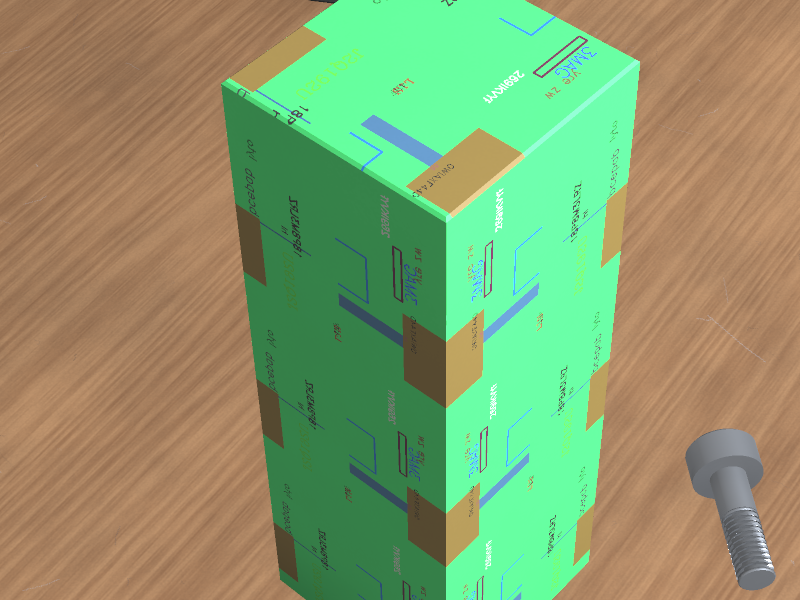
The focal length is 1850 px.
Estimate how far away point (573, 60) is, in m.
0.42
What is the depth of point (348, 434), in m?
0.48
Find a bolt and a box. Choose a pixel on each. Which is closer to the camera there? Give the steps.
Bolt: pixel (730, 484), depth ≈ 57.5 cm
Box: pixel (432, 291), depth ≈ 41.1 cm
Compare the depths: 41.1 < 57.5
Closer to the camera: box
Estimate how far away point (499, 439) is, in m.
0.47
